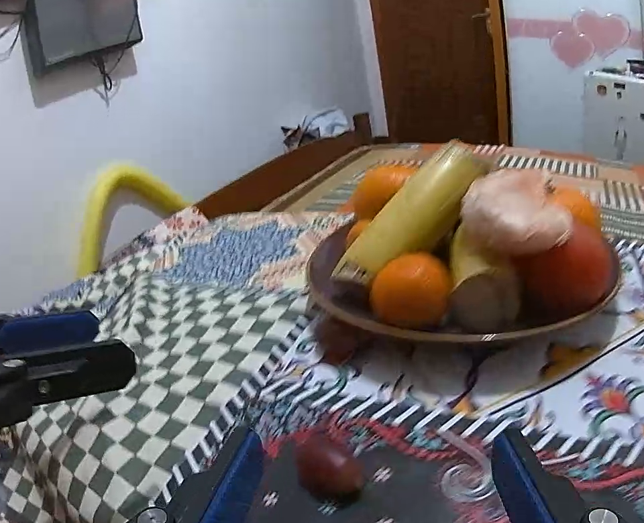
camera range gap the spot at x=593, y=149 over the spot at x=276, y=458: 1.3 meters
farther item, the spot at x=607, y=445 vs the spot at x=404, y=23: the spot at x=404, y=23
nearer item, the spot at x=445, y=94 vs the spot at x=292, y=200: the spot at x=292, y=200
